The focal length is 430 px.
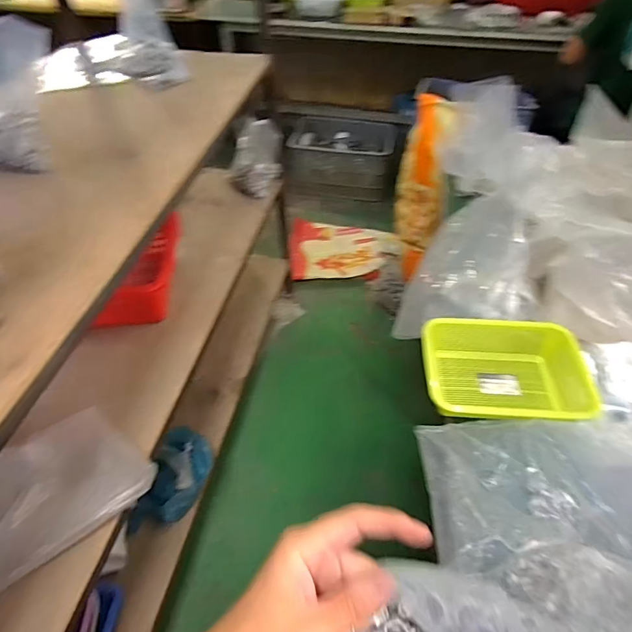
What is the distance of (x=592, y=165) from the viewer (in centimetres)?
92.5

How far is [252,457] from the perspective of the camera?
1.403 m

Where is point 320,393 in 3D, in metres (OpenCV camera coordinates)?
(0.014, 0.265, 1.457)

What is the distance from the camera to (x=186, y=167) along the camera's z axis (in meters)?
0.805

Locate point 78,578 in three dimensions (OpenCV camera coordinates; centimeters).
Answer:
(-38.4, 42.5, 69.1)

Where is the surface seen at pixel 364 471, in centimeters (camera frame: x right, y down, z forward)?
(15.7, 49.8, 136.7)

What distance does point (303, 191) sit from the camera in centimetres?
244.0

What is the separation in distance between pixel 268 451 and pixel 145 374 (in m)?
0.615

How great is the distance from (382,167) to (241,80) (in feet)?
4.257

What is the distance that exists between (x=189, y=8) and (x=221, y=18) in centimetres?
17.8

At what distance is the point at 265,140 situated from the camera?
4.396ft

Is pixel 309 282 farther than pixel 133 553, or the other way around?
pixel 309 282

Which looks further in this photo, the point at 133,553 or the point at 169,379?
the point at 133,553

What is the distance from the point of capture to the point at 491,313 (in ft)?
2.706

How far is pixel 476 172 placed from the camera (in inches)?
44.13

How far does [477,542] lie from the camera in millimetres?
592

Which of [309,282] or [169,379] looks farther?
[309,282]

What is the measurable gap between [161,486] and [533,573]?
87.4 centimetres

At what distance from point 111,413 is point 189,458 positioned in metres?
0.347

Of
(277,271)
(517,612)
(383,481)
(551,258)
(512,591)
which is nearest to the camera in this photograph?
(517,612)

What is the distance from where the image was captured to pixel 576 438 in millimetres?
643

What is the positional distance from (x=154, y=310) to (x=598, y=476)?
3.014ft

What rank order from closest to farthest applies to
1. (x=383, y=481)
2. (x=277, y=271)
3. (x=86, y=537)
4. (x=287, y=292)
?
(x=86, y=537) < (x=383, y=481) < (x=277, y=271) < (x=287, y=292)
